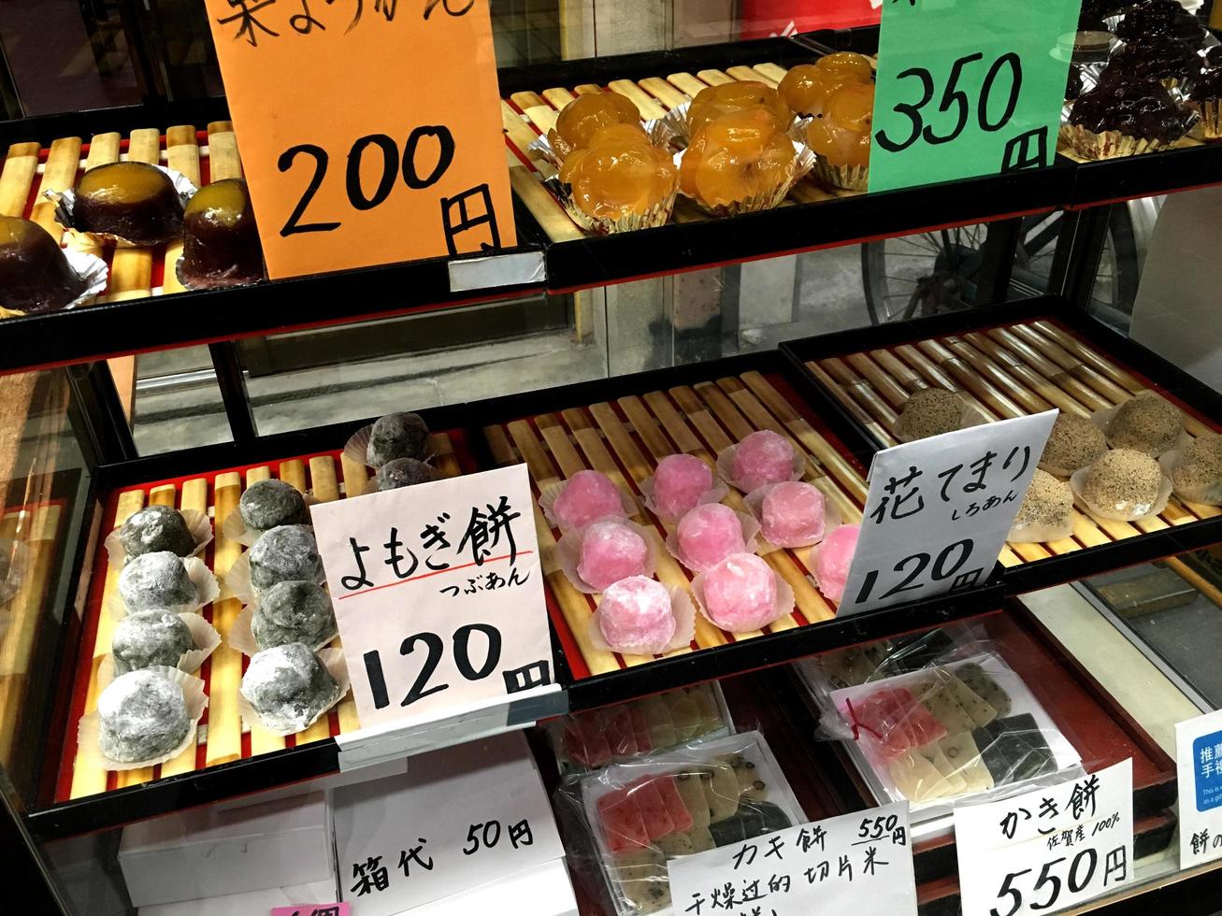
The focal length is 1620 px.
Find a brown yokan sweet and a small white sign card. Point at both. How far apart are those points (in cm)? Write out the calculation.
Brown yokan sweet: pixel (220, 237), depth: about 87.1 cm
Small white sign card: pixel (438, 593), depth: about 94.9 cm
Difference across the image: about 22.6 cm
Depth difference = 94.9 - 87.1 = 7.8 cm
Straight-line distance = sqrt(difference across the image^2 + depth difference^2) = sqrt(22.6^2 + 7.8^2) = 23.9 cm
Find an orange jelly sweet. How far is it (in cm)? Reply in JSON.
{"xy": [618, 174], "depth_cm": 91.1}
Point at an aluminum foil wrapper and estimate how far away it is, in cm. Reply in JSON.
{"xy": [104, 237], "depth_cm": 92.1}
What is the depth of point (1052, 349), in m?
1.377
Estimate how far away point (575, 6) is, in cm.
116.4
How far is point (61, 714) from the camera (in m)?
1.005
